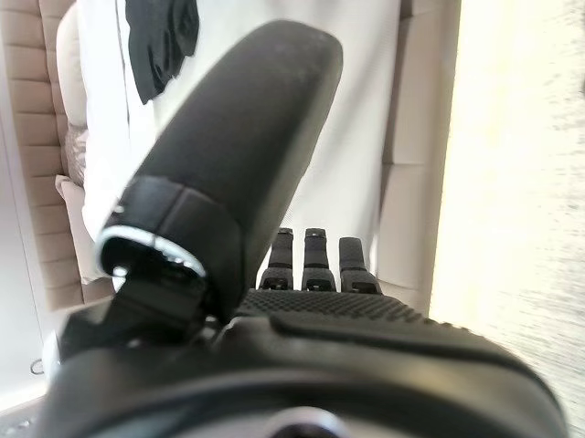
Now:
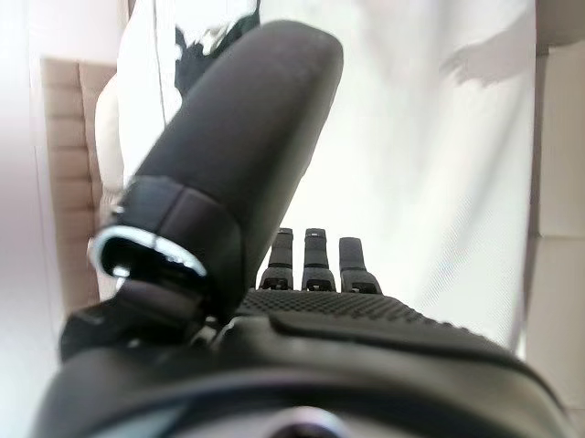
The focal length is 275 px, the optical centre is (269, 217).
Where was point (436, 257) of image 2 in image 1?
[315, 171]
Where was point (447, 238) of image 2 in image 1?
[323, 157]
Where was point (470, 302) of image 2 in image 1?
[337, 205]
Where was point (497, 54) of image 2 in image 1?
[368, 14]
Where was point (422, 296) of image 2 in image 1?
[305, 199]
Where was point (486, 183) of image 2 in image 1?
[352, 117]
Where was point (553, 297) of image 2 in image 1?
[402, 207]
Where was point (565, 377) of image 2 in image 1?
[409, 266]
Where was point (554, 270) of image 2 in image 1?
[403, 187]
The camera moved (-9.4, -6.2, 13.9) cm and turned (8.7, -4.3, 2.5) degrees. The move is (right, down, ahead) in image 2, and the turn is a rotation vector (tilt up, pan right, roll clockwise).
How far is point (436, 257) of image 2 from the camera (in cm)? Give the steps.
In image 1: (315, 171)
Lens distortion: small
Without the rotation = (315, 171) rotated by (-8.7, 4.3, -2.5) degrees = (335, 210)
Shift in x = 335 - 436 = -101 px
Pixels from centre = 335 - 269 = 66 px
Depth = (focal length × move right - pixels from centre × move ahead) / shift = (275 × (-9.4) - 66 × 13.9) / (-101) = (-2585 - 917.4) / (-101) = -3502.4 / (-101) = 34.7 cm
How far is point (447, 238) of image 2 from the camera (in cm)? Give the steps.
In image 1: (323, 157)
Lens distortion: small
Without the rotation = (323, 157) rotated by (-8.7, 4.3, -2.5) degrees = (342, 196)
Shift in x = 342 - 447 = -105 px
Pixels from centre = 342 - 269 = 73 px
Depth = (focal length × move right - pixels from centre × move ahead) / shift = (275 × (-9.4) - 73 × 13.9) / (-105) = (-2585 - 1014.7) / (-105) = -3599.7 / (-105) = 34.3 cm
